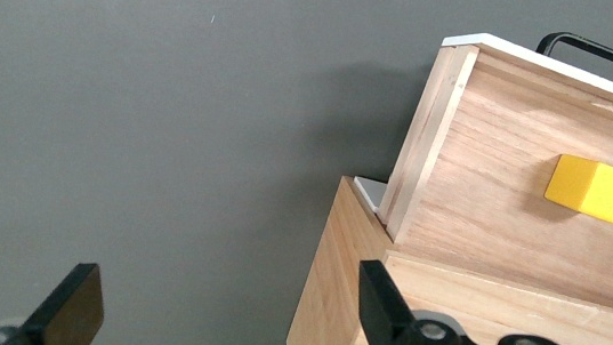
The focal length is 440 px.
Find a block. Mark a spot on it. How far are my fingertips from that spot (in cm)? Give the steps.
Where the fingertips would meet: at (232, 291), depth ≈ 16.4 cm
Block: at (586, 187), depth ≈ 40.3 cm
Forward = object depth - fingertip depth = 40.3 - 16.4 = 23.9 cm
Right of the fingertips ≈ 31.0 cm
Down from the fingertips ≈ -0.3 cm
Straight-line distance = √(forward² + right² + down²) = √(23.9² + 31.0² + (-0.3)²) = 39.1 cm
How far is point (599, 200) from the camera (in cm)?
39.9
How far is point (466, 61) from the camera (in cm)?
37.7
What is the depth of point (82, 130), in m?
0.561
